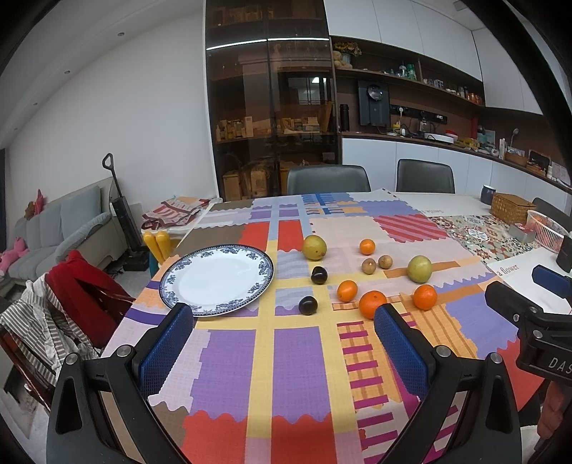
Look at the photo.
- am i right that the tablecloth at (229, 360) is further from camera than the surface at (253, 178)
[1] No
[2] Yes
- 1
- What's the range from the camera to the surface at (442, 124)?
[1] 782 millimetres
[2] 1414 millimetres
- 2
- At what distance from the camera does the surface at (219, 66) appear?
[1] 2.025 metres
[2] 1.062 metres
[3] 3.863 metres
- 2
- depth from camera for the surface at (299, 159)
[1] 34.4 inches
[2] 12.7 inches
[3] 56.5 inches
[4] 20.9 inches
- 3
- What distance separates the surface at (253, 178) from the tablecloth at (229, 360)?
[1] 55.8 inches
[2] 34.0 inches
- 1
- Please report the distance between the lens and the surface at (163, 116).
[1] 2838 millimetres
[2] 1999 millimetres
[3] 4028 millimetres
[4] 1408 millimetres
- 4
